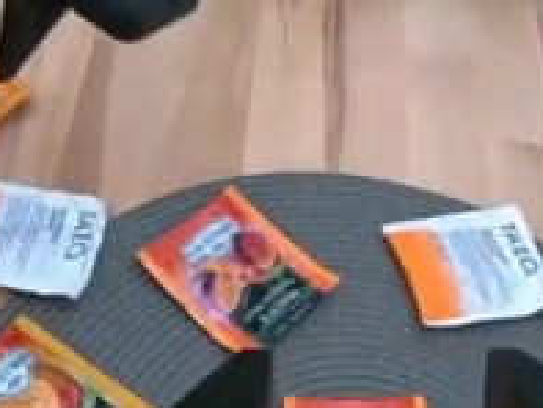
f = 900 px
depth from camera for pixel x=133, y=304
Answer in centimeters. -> 41.4 cm
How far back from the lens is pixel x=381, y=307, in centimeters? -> 43.3 cm
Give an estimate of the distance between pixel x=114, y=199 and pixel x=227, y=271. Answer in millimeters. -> 71 mm
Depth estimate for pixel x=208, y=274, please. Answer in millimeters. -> 426 mm
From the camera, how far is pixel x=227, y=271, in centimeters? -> 42.9 cm
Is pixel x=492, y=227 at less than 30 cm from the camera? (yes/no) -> No
